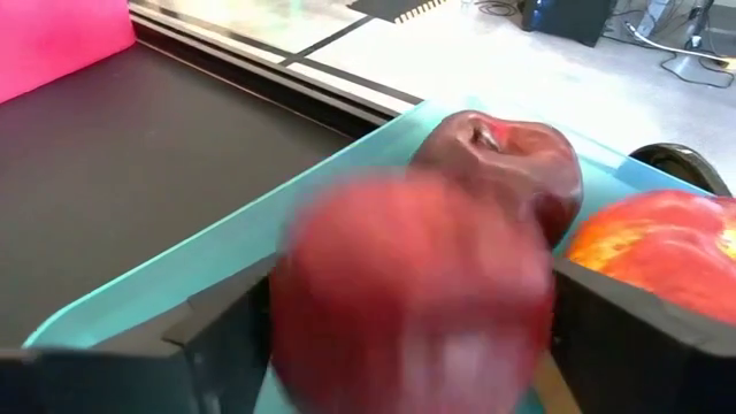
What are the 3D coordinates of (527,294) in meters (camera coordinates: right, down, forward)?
(0.033, 0.018, 0.077)

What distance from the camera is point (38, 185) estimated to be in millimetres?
231

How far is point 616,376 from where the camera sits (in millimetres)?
73

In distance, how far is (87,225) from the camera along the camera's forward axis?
8.24 inches

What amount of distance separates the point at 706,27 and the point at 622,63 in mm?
633

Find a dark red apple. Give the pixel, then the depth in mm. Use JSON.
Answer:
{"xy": [415, 292], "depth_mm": 71}

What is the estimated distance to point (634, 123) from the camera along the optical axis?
1.706 metres

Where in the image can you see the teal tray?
(230, 248)

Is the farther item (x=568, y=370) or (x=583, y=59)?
(x=583, y=59)

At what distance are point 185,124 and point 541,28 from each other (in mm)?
2687

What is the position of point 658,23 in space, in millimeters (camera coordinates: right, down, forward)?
(1765, -1111, 2255)

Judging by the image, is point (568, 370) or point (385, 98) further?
point (385, 98)

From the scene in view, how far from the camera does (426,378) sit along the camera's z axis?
7.2 cm

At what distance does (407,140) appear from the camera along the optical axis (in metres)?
0.171

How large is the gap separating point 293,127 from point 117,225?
0.414 ft

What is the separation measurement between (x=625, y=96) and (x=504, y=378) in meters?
2.271

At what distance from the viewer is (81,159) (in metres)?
0.247

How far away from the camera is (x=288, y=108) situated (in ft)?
0.932

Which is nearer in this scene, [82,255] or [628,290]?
[628,290]
